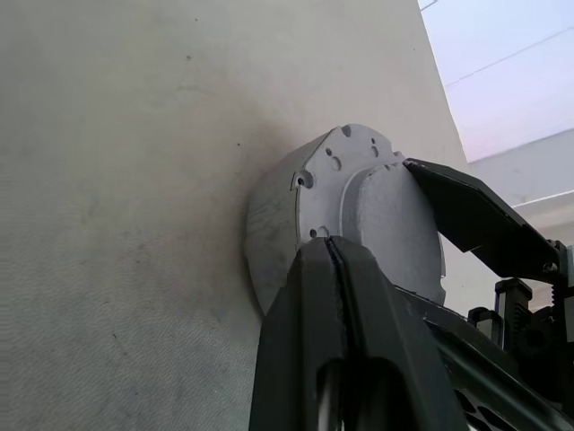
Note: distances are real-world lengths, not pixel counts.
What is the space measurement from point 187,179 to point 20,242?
0.051 meters

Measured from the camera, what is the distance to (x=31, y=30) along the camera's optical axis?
0.090 meters

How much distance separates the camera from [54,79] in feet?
0.299

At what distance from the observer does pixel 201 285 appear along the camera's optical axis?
0.107 meters

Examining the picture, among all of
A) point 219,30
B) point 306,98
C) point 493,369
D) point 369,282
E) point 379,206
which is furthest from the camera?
point 306,98

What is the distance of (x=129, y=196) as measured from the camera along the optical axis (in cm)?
9.8

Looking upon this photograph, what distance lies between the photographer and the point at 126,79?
0.109 m

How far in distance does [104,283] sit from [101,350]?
0.016 meters

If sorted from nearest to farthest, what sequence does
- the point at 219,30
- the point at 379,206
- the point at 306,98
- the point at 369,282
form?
the point at 369,282
the point at 379,206
the point at 219,30
the point at 306,98

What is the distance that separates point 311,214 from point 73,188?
6.4 cm

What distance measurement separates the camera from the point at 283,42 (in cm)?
19.1

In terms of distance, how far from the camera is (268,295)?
0.114 meters

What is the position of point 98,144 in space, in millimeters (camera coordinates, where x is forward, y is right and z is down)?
(95, -52, -21)

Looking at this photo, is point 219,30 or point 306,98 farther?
point 306,98

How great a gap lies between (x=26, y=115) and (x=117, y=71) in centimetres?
3.3

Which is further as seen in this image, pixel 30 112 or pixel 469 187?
pixel 469 187

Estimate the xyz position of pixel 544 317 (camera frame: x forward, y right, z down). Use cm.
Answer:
(12.2, 9.0, 3.4)

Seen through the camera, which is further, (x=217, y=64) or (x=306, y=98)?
(x=306, y=98)

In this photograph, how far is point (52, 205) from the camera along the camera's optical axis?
82 mm

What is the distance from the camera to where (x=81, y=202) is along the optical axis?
0.087m

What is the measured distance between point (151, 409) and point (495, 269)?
0.139m

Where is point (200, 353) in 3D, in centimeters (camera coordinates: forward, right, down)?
(10.0, -2.5, 3.8)

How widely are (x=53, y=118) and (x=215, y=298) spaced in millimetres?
66
